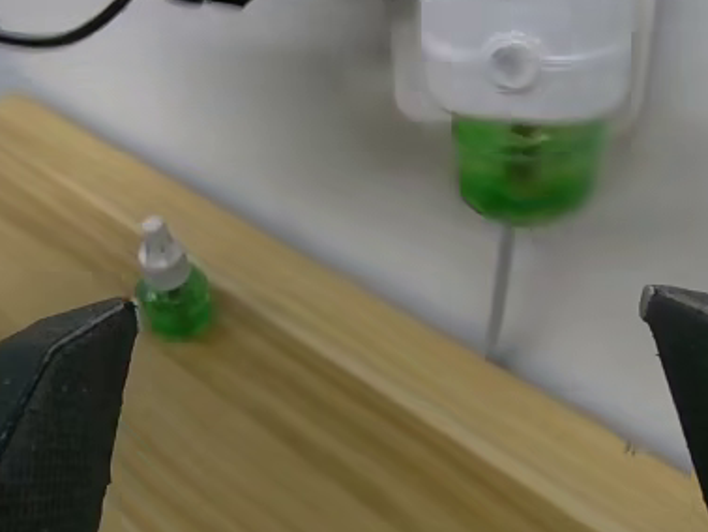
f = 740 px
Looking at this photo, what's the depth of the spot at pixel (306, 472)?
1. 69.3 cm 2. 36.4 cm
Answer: 2. 36.4 cm
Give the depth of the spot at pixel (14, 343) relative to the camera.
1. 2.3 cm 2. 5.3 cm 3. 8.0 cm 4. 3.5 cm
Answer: 3. 8.0 cm
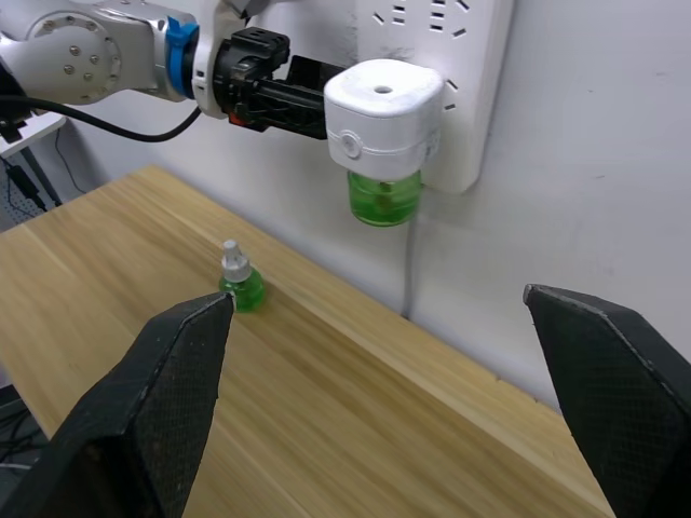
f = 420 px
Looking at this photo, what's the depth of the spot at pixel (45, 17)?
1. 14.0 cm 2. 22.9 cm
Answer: 2. 22.9 cm
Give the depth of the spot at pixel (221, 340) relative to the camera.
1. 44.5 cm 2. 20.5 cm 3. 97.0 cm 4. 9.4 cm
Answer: 4. 9.4 cm
